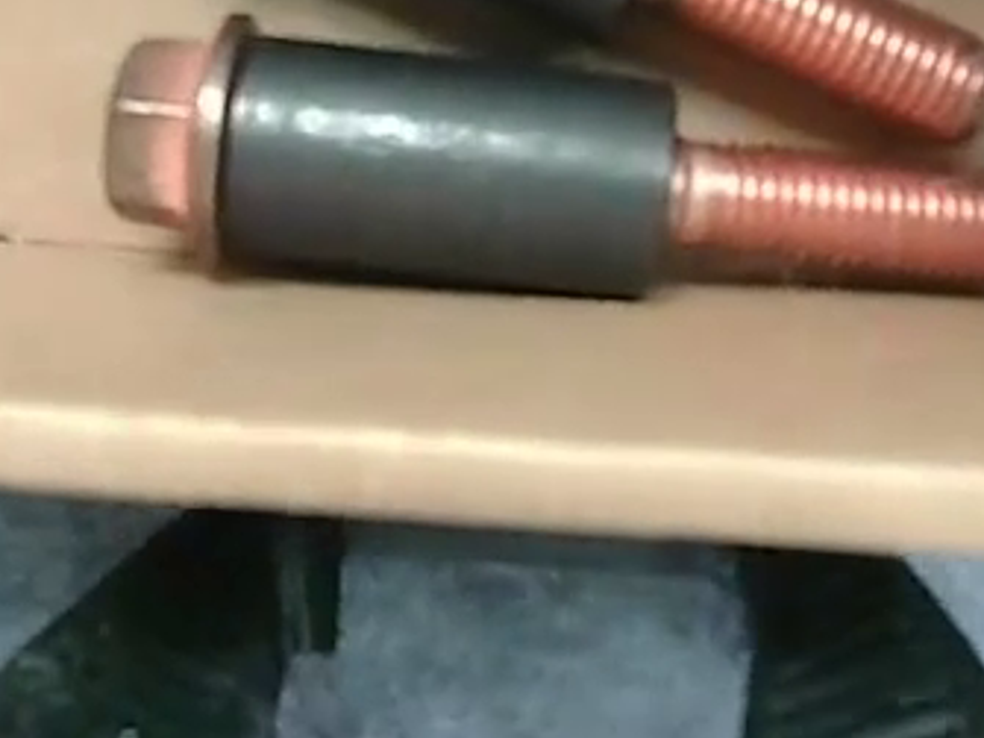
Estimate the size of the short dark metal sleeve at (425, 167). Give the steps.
True span ~ 3.3 cm
Edges: (228, 150), (667, 189)
Span in the image = sqrt((667 - 228)**2 + (189 - 150)**2) = 441 px
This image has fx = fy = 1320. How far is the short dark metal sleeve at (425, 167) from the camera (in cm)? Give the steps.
Distance from the camera = focal length * true span / span in the image = 1320 * 3.3 / 441 = 9.9 cm
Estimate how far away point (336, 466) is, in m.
0.07
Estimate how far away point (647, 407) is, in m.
0.08
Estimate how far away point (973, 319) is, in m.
0.11
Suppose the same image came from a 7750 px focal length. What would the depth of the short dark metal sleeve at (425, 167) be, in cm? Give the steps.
Distance from the camera = focal length * true span / span in the image = 7750 * 3.3 / 441 = 58.0 cm
